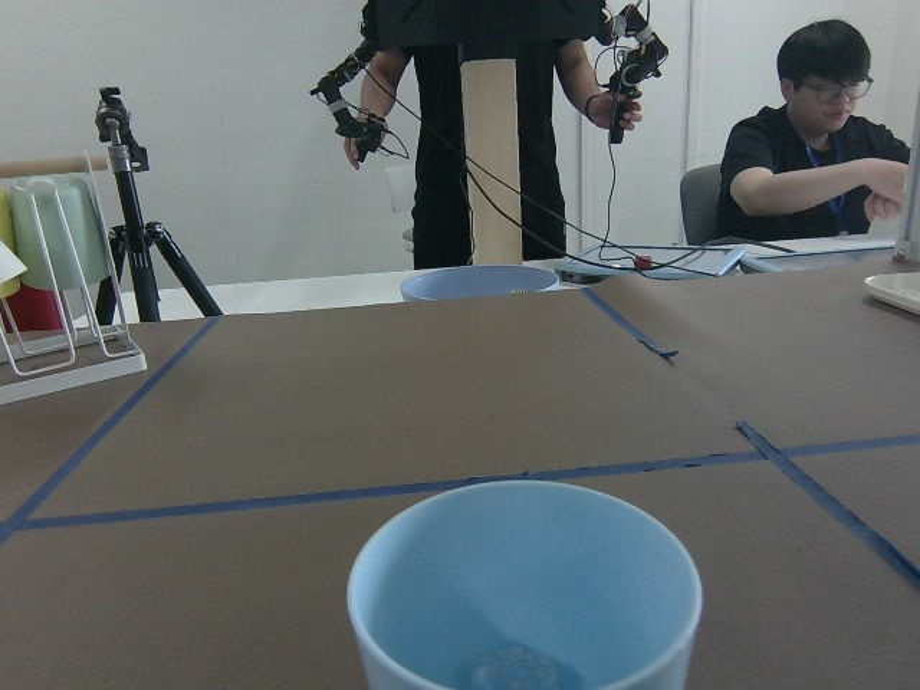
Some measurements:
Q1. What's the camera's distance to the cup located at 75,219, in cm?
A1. Roughly 54.5 centimeters from the viewpoint.

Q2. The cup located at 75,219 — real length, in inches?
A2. Approximately 3.6 inches.

